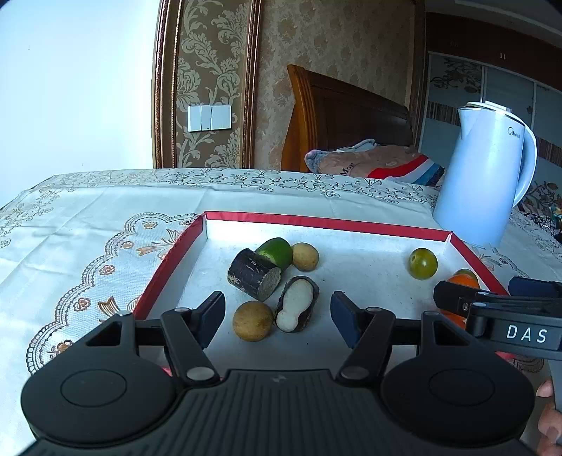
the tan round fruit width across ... 2.8 centimetres
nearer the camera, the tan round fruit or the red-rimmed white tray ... the tan round fruit
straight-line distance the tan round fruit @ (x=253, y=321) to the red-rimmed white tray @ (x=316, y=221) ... 15.4 centimetres
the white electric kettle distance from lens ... 31.3 centimetres
